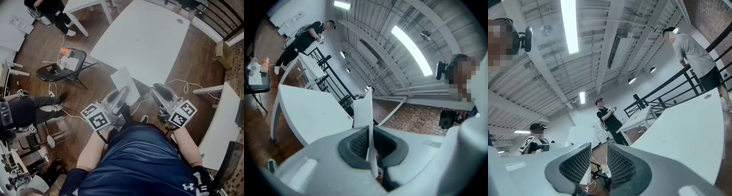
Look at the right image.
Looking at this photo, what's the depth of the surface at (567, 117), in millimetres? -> Around 3808 mm.
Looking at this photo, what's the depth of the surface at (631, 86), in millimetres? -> Around 5404 mm.
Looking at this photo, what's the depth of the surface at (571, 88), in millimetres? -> Around 3067 mm.
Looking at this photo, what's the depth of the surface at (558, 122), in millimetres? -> Around 3559 mm.
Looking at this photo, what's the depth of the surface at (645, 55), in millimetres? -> Around 4604 mm.
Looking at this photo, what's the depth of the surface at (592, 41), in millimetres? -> Around 1873 mm.
